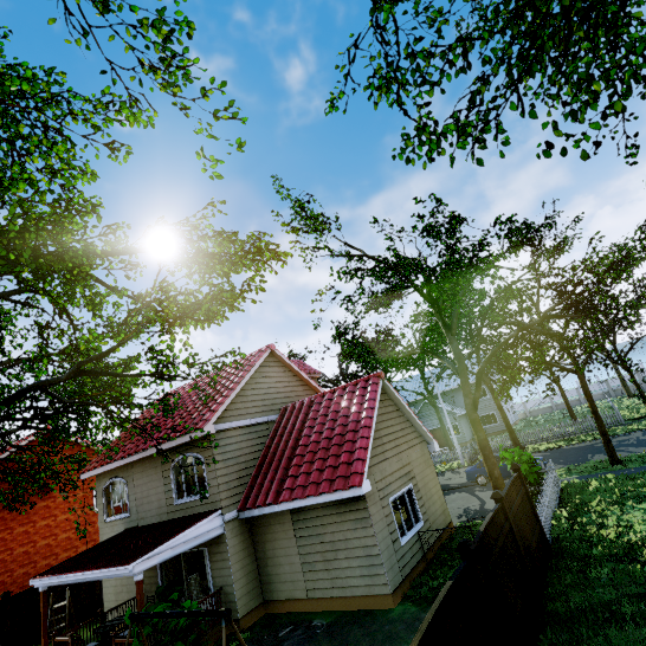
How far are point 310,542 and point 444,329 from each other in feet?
30.6

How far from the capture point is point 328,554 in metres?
12.1

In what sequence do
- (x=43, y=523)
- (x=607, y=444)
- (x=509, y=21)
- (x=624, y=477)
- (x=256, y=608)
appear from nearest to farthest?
(x=509, y=21), (x=256, y=608), (x=624, y=477), (x=607, y=444), (x=43, y=523)

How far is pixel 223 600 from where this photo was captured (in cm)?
1294

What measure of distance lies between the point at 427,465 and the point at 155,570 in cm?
1122

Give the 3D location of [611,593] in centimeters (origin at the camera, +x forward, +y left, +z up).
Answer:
(833, -641, -599)

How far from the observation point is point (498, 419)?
137ft

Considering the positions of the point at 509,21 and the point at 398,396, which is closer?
the point at 509,21

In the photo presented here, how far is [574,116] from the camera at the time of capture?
3.61 meters

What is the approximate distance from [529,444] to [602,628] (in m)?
26.9

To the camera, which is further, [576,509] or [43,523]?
[43,523]

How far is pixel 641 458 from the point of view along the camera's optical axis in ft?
57.8

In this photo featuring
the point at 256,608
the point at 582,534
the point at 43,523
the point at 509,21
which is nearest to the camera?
the point at 509,21

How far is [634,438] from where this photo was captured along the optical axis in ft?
74.2

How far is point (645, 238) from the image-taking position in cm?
1099

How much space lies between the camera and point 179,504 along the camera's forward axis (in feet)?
48.1

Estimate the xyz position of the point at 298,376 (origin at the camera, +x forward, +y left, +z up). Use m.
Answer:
(19.37, 1.17, -2.70)

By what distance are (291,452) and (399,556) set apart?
495 cm

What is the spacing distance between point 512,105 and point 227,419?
13.7 metres

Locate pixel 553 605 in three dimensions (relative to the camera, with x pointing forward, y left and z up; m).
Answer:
(8.44, -5.15, -6.27)

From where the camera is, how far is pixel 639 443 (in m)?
21.2

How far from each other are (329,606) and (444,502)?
6286 mm

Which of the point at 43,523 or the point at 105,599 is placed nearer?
the point at 105,599
